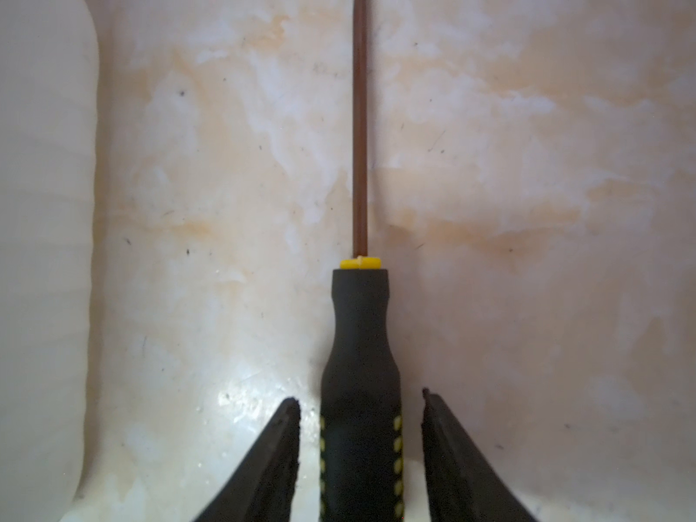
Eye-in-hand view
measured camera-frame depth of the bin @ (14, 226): 9.0 cm
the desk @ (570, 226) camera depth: 9.2 cm
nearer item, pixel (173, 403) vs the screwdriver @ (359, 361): the screwdriver @ (359, 361)
